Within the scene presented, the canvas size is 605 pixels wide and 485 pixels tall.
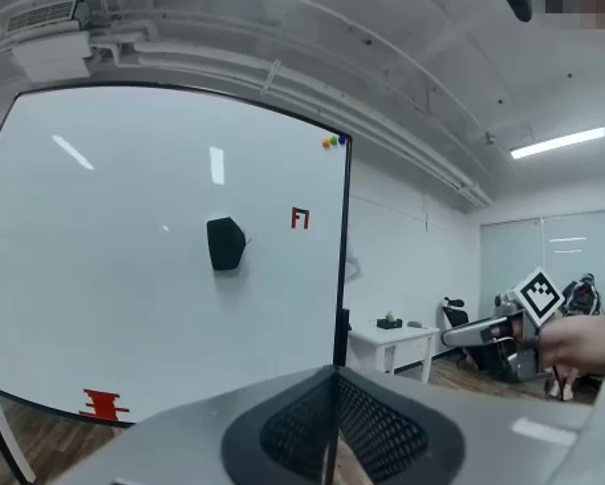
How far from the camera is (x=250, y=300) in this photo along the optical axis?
18.77 inches

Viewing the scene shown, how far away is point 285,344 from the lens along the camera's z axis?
19.29 inches

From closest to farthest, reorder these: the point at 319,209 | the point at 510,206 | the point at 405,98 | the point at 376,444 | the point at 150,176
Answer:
1. the point at 376,444
2. the point at 150,176
3. the point at 319,209
4. the point at 405,98
5. the point at 510,206

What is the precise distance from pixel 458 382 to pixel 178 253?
3085mm

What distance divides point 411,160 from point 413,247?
3.932 ft

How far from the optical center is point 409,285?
2.45m

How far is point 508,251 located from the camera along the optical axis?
7.825 ft

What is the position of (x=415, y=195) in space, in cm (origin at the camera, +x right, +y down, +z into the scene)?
(169.0, -74.6, 273.4)

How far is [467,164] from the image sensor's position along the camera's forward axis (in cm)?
272.0

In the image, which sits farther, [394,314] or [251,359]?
[394,314]

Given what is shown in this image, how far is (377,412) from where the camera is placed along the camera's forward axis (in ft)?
0.20

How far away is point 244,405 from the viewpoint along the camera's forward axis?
0.206ft

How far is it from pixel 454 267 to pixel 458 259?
0.685 feet

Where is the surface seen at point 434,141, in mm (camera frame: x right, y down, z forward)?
(1870, -1546, 2447)

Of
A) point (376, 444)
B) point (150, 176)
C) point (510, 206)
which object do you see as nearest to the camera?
point (376, 444)

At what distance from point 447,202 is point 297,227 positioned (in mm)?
3651

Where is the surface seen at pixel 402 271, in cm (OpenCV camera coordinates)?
(133.1, 37.2, 243.5)

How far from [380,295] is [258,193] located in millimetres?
2168

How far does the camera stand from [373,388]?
2.75 inches

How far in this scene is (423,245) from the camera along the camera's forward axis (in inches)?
104.73

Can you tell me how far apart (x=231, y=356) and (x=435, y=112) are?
337.0 centimetres

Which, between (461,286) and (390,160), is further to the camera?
(461,286)
